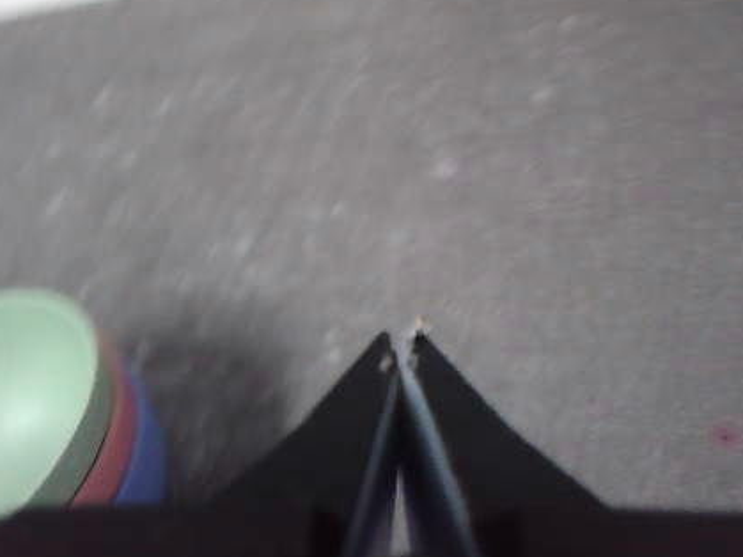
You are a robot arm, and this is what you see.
1. Say someone nudges the red bowl @ (100,485) straight away from the middle of the picture. Would it slide left or right? Return JSON.
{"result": "left"}
2. With 12 o'clock as straight ahead, which is closer to the direction of the red bowl @ (100,485) for a viewer in front of the camera looking back at it: 3 o'clock or 9 o'clock? Return JSON.
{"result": "3 o'clock"}
